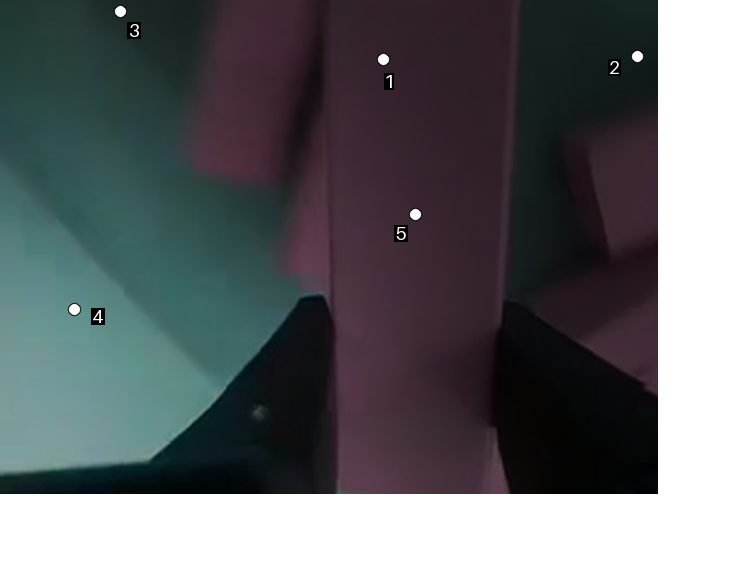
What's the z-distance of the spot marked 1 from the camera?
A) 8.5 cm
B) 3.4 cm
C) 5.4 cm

A

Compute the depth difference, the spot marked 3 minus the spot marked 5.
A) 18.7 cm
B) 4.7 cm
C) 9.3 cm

B

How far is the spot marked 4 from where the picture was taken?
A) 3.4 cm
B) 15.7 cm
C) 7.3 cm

B

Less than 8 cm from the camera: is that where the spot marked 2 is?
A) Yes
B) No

B

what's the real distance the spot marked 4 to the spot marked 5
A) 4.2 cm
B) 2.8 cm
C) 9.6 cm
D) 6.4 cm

C

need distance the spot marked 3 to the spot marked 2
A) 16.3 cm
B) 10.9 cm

B

